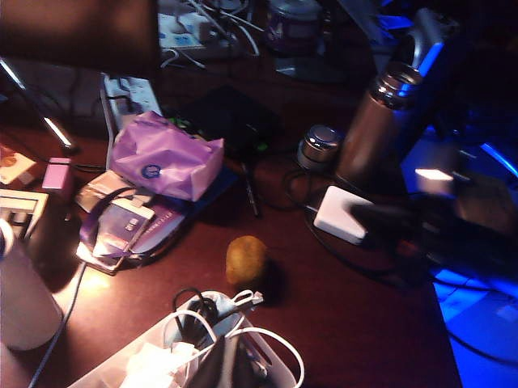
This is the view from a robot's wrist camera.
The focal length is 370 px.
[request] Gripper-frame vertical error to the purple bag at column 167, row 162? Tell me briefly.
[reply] It's 13.1 cm down.
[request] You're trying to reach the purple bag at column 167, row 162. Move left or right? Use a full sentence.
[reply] To grasp the purple bag at column 167, row 162, the jaws have to slide left.
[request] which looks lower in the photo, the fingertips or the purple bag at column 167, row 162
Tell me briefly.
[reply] The fingertips are lower in the photo.
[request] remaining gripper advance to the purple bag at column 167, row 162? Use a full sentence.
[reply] The axial distance from the jaws to the purple bag at column 167, row 162 is 40.9 cm.
